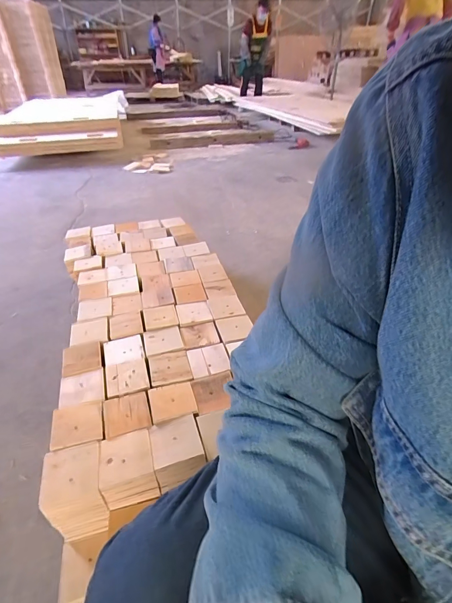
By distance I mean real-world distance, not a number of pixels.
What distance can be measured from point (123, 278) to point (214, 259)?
1.023 feet

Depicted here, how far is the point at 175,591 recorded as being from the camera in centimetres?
24.2

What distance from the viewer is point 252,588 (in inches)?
7.49

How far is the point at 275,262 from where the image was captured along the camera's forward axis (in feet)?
4.86

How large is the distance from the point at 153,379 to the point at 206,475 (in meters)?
0.45

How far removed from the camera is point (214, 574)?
0.20m

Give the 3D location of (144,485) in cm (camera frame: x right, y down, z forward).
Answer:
(-14.6, 33.0, 60.2)

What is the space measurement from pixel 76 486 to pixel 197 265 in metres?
0.75

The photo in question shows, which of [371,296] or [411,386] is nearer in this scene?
[411,386]

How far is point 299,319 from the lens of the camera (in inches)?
10.43

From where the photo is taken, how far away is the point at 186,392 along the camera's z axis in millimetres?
716

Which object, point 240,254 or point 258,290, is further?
point 240,254

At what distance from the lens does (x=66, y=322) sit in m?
1.27

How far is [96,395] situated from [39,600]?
0.38m

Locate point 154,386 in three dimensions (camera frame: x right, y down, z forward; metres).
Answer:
(-0.157, 0.187, 0.741)

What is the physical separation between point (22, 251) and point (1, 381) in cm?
92.7

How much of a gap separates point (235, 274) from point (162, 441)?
0.91m

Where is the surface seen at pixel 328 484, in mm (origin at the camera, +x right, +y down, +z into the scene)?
(76, 136, 250)

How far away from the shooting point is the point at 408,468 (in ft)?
0.66

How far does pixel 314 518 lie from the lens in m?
0.23

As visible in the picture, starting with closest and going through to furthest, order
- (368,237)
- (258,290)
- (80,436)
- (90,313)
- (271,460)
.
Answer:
(368,237), (271,460), (80,436), (90,313), (258,290)

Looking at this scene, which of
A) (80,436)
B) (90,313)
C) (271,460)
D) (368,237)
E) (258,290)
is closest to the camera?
(368,237)
